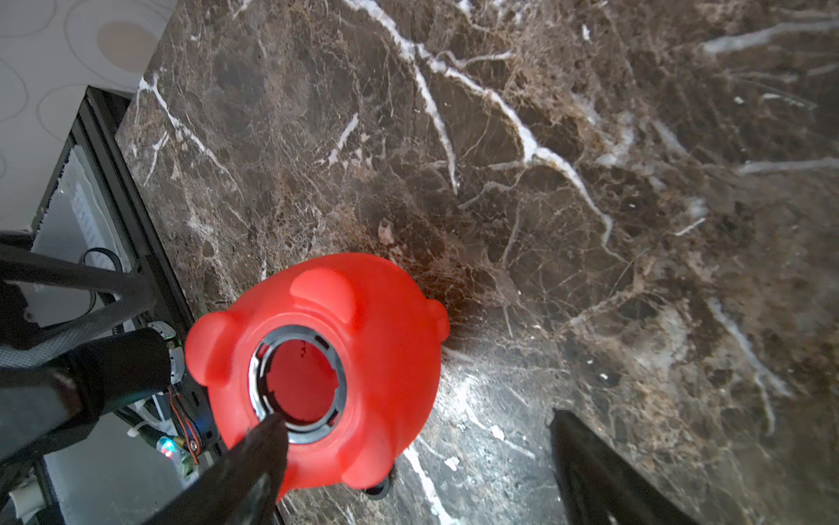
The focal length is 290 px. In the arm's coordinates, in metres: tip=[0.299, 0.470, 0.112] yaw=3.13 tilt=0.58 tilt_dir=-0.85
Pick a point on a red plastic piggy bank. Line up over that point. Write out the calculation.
Red plastic piggy bank: pixel (321, 348)
Where the gripper would land: (481, 342)
Gap right in the picture ~ -0.042 m
Gap up in the picture ~ 0.018 m (measured in the arm's xy plane; from this camera angle, the point appears below the landing spot)
Picture right, in the arm's axes = (cos(yaw), sin(yaw)) = (cos(3.13), sin(3.13)) = (-1.000, 0.012)
Picture up, in the arm's axes = (-sin(yaw), cos(yaw)) = (-0.012, -1.000)
Move = gap right * picture right + gap up * picture up = -0.042 * (-1.000, 0.012) + 0.018 * (-0.012, -1.000) = (0.042, -0.019) m
Goal = tip + move = (0.299, 0.470) + (0.042, -0.019) = (0.341, 0.451) m
Length of the move = sqrt(0.042**2 + (-0.019)**2) = 0.046 m
Lined up to begin with (within 0.02 m)? 0.046 >= 0.02, so no
